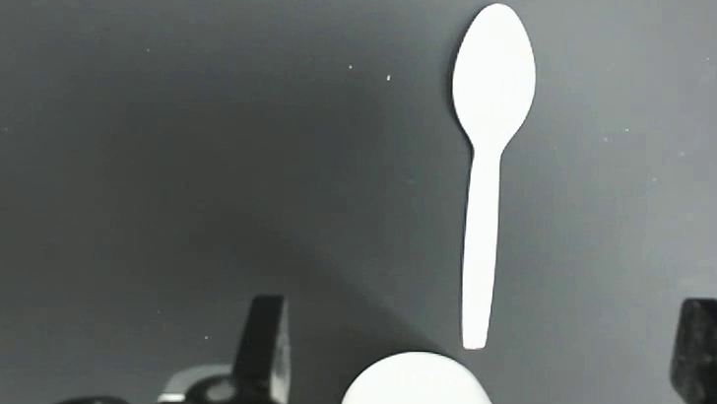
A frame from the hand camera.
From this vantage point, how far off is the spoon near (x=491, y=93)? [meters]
0.285 m
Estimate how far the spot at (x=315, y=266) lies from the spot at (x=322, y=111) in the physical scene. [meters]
0.066 m
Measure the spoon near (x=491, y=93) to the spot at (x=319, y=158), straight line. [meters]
0.072 m
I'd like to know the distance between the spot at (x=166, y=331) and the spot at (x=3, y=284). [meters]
0.070 m
